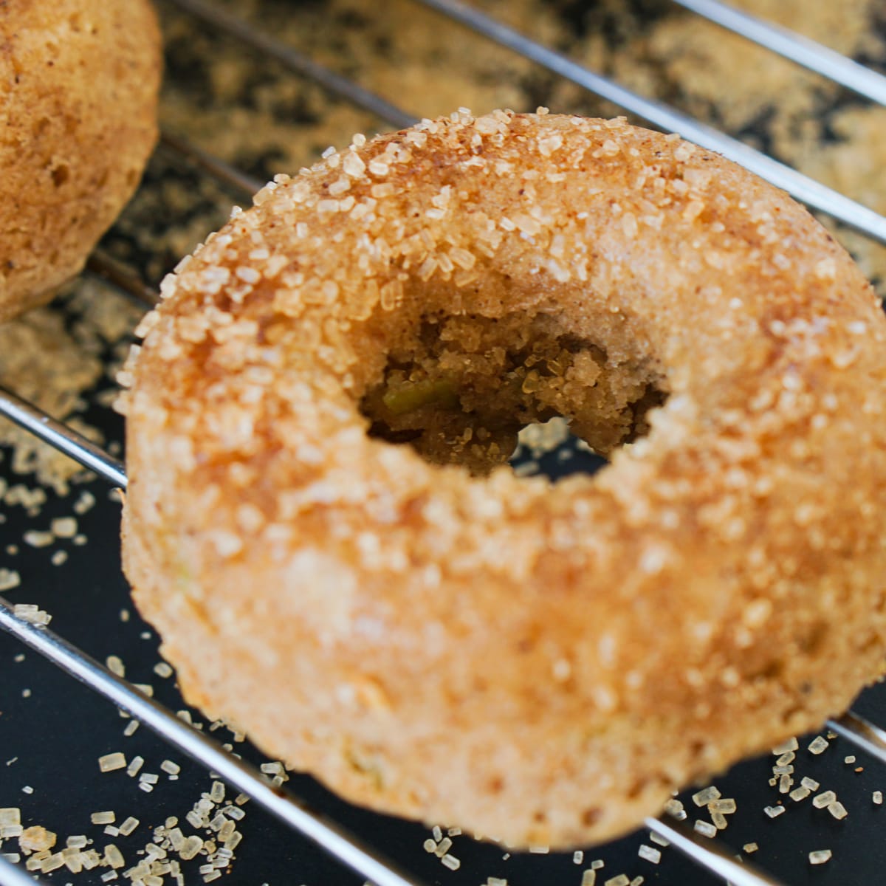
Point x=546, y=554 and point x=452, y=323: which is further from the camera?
Point x=452, y=323

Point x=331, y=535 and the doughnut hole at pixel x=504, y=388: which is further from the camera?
The doughnut hole at pixel x=504, y=388

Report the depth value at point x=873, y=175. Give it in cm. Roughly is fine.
22 cm

